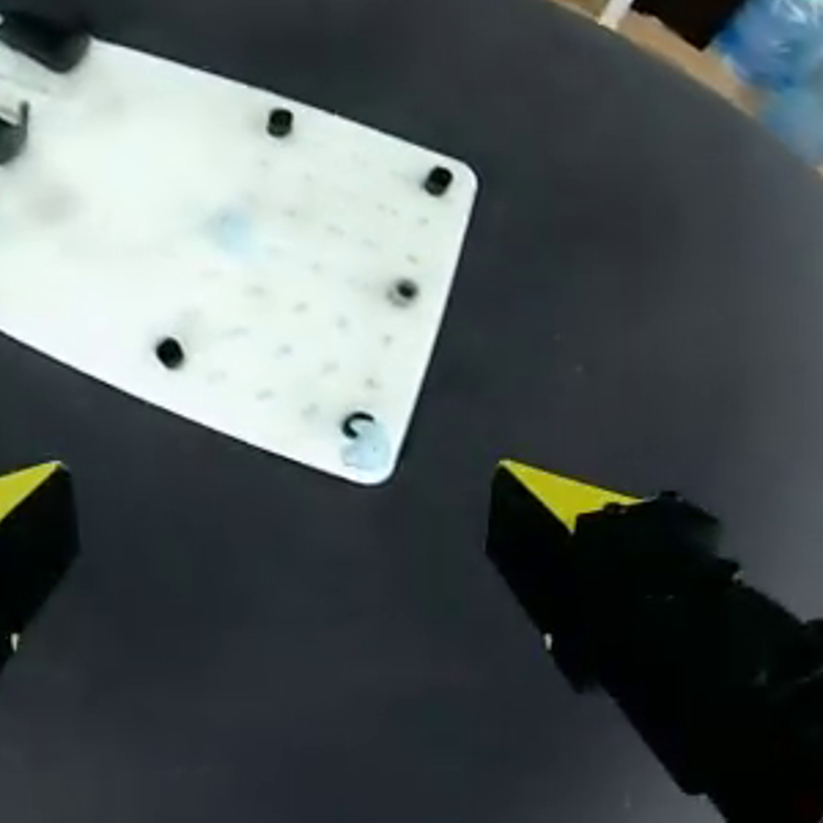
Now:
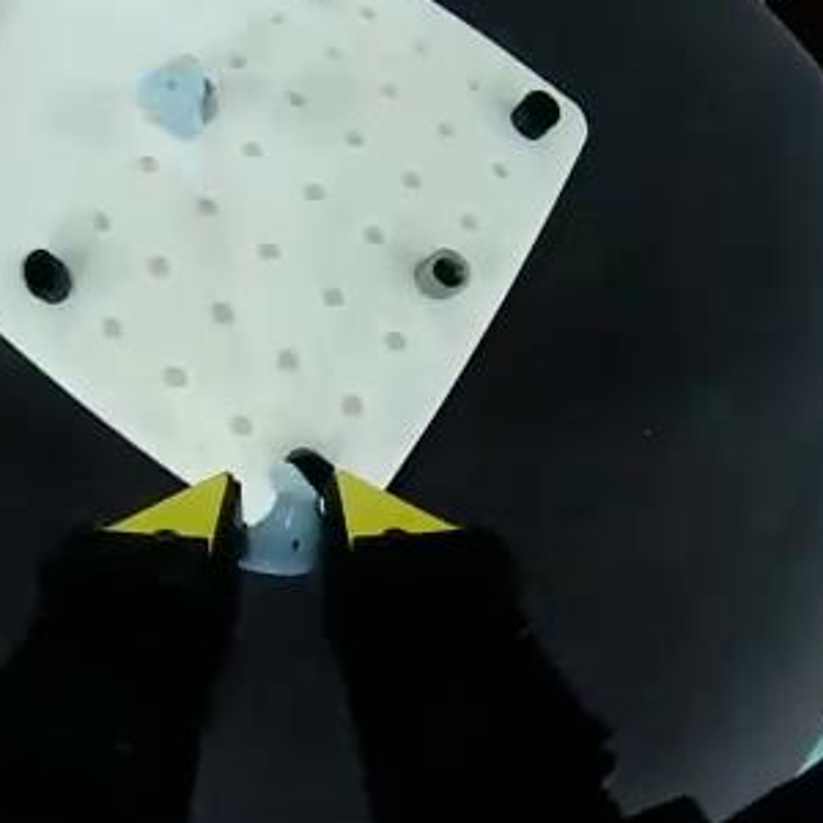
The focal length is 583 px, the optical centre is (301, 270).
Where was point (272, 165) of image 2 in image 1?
[288, 256]
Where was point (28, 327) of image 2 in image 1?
[166, 390]
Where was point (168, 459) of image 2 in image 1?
[273, 446]
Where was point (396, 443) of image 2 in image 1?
[404, 399]
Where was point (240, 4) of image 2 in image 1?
[238, 158]
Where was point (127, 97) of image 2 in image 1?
[185, 234]
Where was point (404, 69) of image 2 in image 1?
[350, 175]
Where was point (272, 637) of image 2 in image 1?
[366, 549]
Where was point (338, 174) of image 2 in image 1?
[328, 251]
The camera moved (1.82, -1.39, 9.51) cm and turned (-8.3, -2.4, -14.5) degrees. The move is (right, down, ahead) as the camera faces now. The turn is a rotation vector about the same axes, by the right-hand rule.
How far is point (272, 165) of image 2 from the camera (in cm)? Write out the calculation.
Same point in image 1: (288, 256)
Lens distortion: small
Without the rotation = (288, 256) rotated by (8.3, 2.4, 14.5) degrees = (327, 172)
Parallax in x = 327 - 272 = 55 px
Pixels from centre = 327 - 301 = 26 px
Depth = (focal length · move right - pixels from centre · move ahead) / parallax = (583 · 1.82 - 26 · 9.51) / 55 = (1061.06 - 247.26) / 55 = 813.8 / 55 = 14.8 cm
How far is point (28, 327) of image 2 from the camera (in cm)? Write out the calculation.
Same point in image 1: (166, 390)
Lens distortion: too large to triangulate
Depth by eye ≈ 13.8 cm
